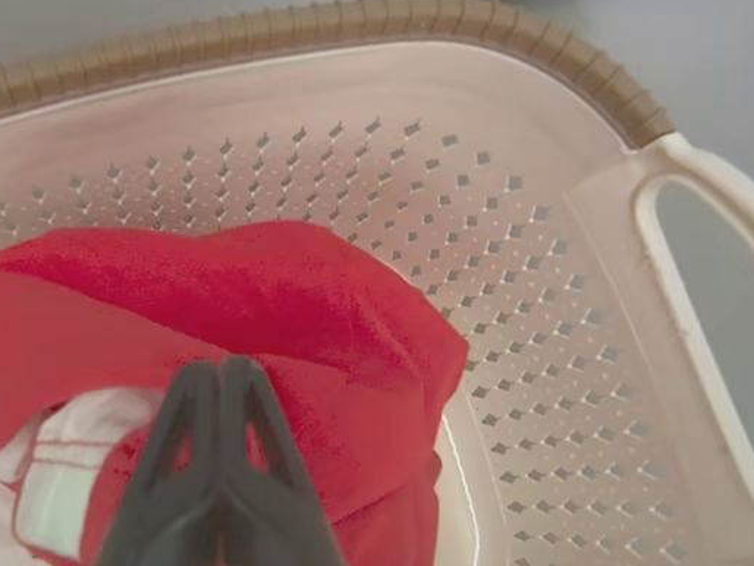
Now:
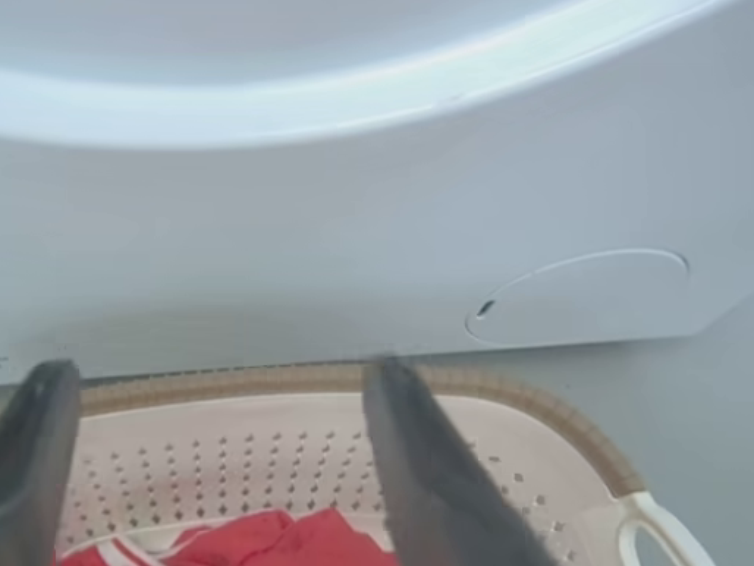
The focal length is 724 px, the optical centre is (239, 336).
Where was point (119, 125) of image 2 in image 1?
out of view
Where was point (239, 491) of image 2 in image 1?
hidden
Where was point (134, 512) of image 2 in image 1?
out of view
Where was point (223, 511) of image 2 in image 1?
hidden
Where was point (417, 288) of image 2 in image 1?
out of view
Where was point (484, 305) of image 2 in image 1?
out of view
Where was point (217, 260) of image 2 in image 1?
out of view
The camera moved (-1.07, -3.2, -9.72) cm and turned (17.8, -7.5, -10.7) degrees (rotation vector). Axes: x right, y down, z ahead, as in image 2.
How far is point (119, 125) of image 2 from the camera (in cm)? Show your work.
Match in image 1: out of view, so can't triangulate
Estimated depth ≈ 25.4 cm
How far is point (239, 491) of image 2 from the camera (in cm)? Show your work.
Match in image 1: hidden, so can't triangulate
Estimated depth ≈ 38.3 cm
